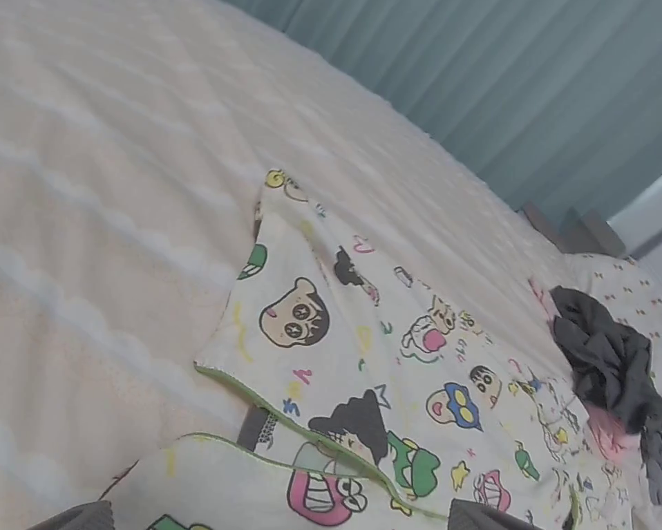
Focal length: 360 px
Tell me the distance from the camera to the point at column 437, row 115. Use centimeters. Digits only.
144.3
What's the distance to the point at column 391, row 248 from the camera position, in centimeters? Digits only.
42.2
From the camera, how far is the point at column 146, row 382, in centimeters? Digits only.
15.6
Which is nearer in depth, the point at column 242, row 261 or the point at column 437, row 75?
point at column 242, row 261
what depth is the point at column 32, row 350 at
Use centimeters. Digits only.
13.1
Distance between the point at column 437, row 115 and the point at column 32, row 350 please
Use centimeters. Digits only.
157.7
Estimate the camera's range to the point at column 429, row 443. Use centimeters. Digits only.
23.2
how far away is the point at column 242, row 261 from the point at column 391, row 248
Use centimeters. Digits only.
22.1
